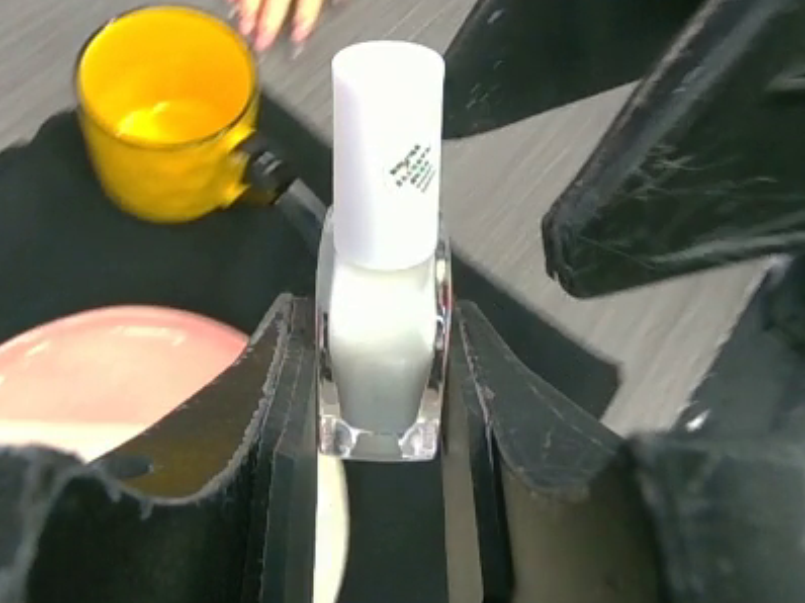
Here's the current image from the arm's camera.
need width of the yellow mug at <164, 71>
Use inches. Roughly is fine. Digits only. 3
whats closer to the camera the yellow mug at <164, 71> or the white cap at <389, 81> white cap
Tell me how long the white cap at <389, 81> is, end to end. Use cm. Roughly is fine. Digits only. 3
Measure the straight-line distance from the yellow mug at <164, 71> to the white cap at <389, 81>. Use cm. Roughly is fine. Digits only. 36
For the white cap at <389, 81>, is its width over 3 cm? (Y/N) N
